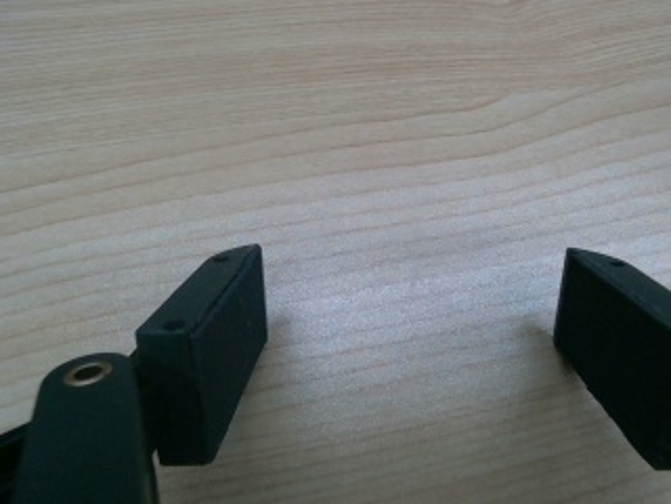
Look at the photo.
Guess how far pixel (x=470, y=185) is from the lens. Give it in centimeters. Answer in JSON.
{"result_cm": 12.9}

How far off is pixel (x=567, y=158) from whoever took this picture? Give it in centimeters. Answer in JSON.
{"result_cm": 13.1}

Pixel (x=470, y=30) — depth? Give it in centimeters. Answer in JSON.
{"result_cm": 16.0}

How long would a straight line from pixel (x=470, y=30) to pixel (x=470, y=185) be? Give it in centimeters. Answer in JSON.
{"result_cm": 6.9}

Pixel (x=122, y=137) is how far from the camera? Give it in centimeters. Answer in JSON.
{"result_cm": 14.5}

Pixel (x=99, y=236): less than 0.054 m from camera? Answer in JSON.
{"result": false}

